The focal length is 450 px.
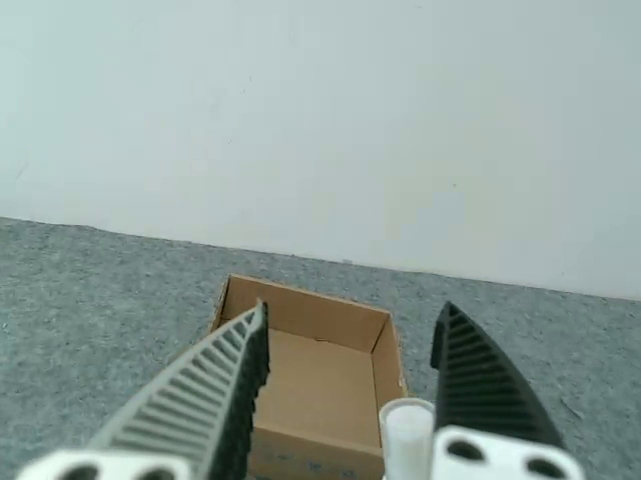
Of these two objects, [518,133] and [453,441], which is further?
[518,133]

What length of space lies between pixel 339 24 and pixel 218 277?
286 mm

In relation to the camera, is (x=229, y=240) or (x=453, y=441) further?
(x=229, y=240)

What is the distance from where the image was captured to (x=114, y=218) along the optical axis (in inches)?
19.97

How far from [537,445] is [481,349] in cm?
2.9

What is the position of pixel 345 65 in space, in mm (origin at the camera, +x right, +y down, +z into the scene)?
(26, -179, 457)

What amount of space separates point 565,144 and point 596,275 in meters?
0.246

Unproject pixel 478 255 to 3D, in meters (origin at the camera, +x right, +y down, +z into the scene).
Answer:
(0.220, 0.018, 0.622)

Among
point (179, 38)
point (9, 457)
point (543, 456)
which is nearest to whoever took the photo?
point (543, 456)

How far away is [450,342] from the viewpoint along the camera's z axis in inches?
4.11

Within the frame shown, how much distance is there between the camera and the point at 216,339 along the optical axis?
0.358 feet

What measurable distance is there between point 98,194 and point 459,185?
41.7cm

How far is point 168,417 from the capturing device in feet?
0.277

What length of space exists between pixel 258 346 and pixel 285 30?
0.391 meters

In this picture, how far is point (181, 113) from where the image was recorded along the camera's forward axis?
0.457 m

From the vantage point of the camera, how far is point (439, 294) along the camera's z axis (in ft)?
1.919

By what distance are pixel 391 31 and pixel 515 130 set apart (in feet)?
0.633

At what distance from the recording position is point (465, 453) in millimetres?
73

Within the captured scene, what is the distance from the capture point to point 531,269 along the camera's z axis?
0.652m

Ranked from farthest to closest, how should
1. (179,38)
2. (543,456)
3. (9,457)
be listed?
(179,38) > (9,457) > (543,456)

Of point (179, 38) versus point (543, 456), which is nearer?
point (543, 456)

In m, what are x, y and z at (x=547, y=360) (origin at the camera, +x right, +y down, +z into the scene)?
(0.264, 0.137, 0.523)

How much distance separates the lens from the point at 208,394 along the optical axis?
9.1cm
